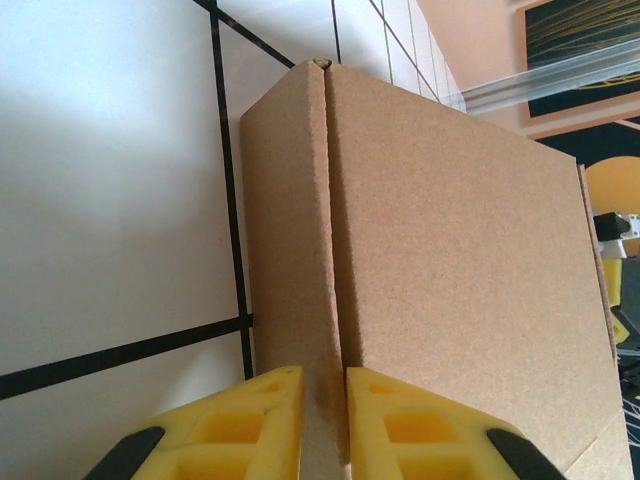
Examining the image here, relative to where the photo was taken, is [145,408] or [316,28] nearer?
[145,408]

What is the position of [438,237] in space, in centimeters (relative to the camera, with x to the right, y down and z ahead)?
(4.0, -0.2, 13.1)

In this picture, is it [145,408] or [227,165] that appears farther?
[227,165]

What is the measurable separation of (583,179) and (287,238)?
0.215 m

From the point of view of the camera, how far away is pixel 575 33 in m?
0.615

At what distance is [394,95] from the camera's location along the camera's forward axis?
0.130 metres

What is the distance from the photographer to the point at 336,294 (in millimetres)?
103

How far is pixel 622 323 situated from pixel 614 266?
0.037 meters

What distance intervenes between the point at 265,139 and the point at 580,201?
0.669 ft

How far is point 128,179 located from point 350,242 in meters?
0.056

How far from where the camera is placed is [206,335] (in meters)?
0.107

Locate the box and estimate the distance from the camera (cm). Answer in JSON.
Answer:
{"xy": [450, 230], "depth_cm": 13.7}

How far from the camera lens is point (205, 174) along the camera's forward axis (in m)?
0.114

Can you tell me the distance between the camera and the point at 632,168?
2.248 feet

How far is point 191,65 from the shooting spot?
0.115 metres

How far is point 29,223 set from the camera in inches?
2.85

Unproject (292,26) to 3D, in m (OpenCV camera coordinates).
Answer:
(-0.011, -0.095, 0.173)

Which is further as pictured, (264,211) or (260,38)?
(260,38)
